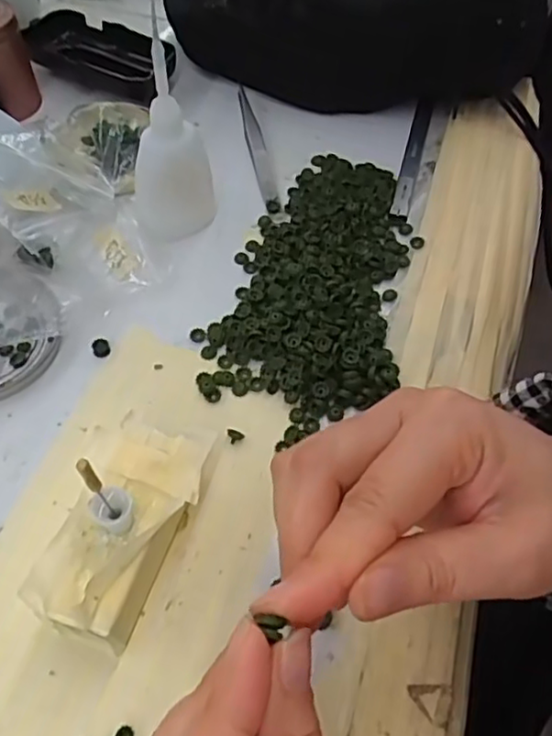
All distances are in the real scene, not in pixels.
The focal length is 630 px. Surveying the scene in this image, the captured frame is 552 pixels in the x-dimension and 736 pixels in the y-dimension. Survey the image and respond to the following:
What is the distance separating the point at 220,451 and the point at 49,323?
0.12 m

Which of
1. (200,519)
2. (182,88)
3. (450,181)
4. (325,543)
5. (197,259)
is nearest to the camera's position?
(325,543)

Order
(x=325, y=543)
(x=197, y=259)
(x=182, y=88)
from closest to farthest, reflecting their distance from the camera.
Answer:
(x=325, y=543)
(x=197, y=259)
(x=182, y=88)

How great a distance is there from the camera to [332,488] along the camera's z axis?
19.0 cm

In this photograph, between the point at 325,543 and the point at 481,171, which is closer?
the point at 325,543

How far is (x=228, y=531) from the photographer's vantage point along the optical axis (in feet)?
0.91

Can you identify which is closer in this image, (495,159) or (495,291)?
(495,291)

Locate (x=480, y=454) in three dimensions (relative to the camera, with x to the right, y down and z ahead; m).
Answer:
(0.062, 0.026, 0.195)

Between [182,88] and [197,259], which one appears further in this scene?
[182,88]

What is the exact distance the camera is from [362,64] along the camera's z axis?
16.19 inches

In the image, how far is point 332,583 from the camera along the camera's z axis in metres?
0.17

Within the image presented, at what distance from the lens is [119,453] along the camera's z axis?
10.32 inches

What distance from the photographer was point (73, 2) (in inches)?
19.93

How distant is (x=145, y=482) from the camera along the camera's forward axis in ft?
0.84

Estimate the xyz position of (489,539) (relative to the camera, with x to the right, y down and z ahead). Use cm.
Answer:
(6.3, 5.0, 19.1)

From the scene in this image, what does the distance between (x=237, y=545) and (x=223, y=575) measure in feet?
0.04

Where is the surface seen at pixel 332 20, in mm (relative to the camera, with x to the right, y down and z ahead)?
(36, -220, 393)

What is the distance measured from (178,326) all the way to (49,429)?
0.271 feet

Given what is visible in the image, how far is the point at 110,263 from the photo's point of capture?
354 mm

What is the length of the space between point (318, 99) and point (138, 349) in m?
0.23

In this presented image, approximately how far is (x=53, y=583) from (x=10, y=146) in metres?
0.24

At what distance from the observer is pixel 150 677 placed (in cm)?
24.8

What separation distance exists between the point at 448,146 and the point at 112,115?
0.22 m
